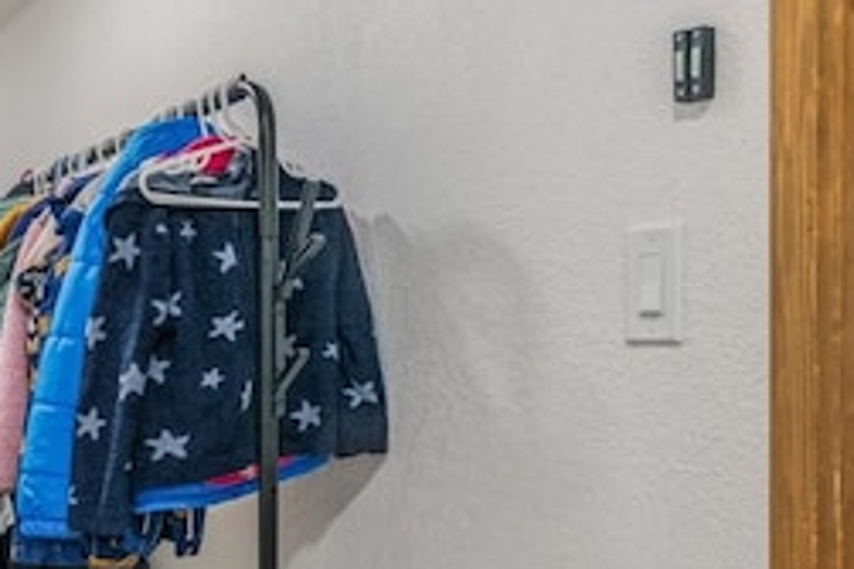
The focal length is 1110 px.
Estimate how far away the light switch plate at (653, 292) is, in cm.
130.3
